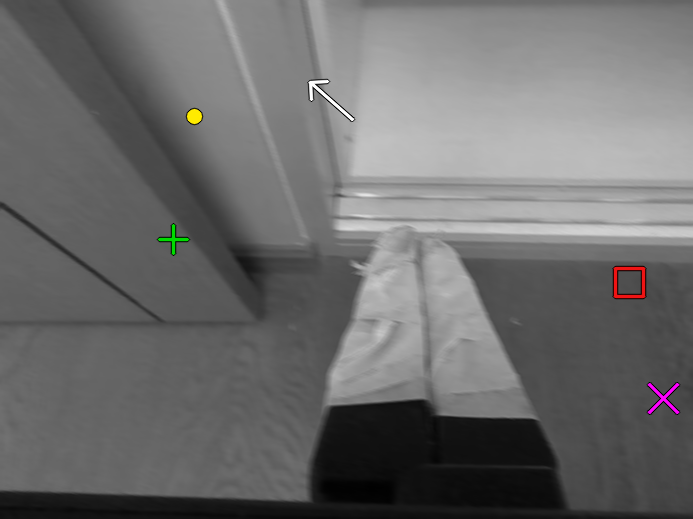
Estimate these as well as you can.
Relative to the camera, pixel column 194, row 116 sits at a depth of 0.498 m.
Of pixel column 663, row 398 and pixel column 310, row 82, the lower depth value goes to pixel column 310, row 82.
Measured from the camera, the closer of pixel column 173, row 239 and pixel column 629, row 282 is pixel column 173, row 239.
